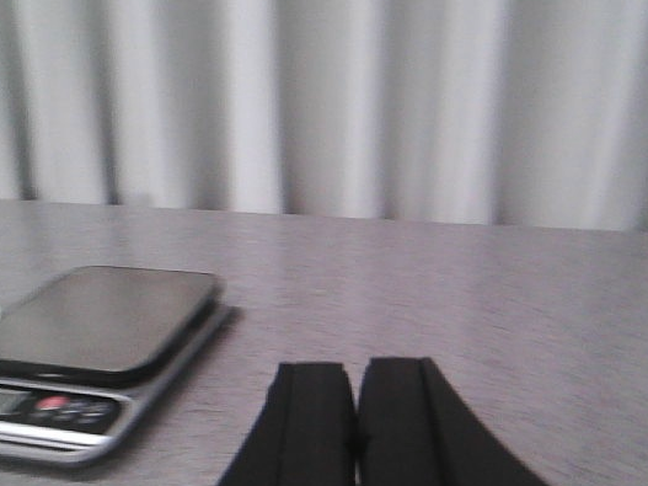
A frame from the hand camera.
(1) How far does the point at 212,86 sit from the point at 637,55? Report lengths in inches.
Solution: 18.9 inches
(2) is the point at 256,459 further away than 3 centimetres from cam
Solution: yep
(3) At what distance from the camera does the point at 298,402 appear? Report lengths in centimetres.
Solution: 9.4 centimetres
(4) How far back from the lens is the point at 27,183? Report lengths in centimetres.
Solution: 84.9 centimetres
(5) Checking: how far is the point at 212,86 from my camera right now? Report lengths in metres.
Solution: 0.758 metres
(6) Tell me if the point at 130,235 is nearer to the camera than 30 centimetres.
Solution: nope
